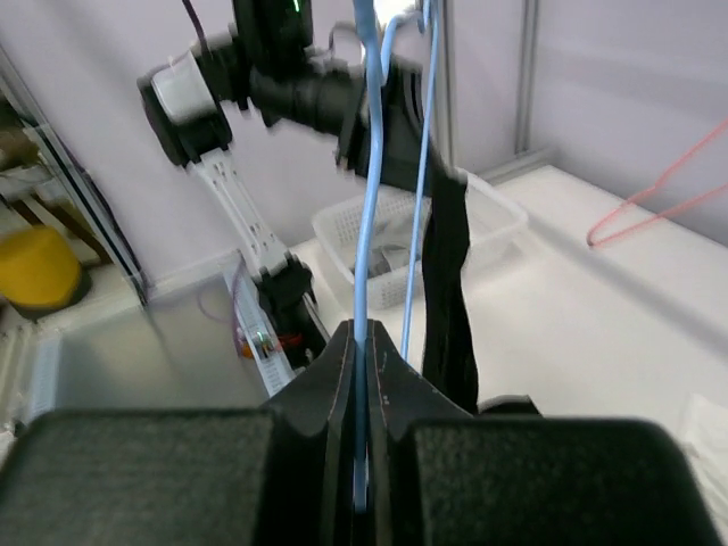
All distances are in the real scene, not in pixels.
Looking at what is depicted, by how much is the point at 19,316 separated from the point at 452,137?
235.9 centimetres

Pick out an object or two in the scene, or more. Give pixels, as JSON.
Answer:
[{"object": "hanger", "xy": [371, 182]}]

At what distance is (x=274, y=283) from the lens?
692 millimetres

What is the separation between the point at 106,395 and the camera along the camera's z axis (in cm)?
75.2

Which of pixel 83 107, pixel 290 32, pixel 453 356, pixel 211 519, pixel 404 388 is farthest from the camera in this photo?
pixel 83 107

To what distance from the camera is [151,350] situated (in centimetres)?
81.9

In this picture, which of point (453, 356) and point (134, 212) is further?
point (134, 212)

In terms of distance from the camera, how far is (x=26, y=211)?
7.764 ft

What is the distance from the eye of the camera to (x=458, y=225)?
0.361m

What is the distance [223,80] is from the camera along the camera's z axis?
0.426 metres

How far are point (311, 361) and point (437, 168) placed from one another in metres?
0.467

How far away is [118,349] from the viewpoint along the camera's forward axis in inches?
32.89

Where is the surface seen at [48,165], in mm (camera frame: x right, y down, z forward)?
(-536, -191, 742)

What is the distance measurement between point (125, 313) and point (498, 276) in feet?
2.487

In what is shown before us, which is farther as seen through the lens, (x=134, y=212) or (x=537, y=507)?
(x=134, y=212)

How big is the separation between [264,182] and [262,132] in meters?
0.108

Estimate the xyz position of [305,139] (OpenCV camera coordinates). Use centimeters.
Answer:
(-12.6, -29.4, 93.6)

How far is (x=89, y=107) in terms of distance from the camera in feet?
2.452
